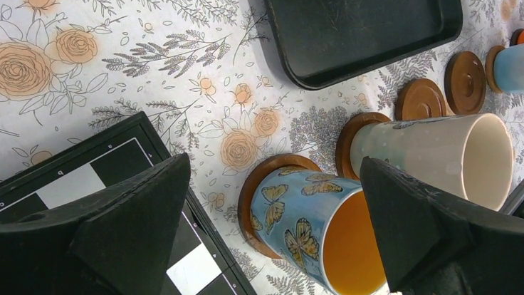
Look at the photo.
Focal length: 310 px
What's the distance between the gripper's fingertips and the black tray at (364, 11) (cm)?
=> approx 31.3 centimeters
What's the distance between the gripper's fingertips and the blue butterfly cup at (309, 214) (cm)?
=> approx 8.8 centimeters
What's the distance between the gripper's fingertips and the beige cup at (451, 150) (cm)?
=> approx 18.1 centimeters
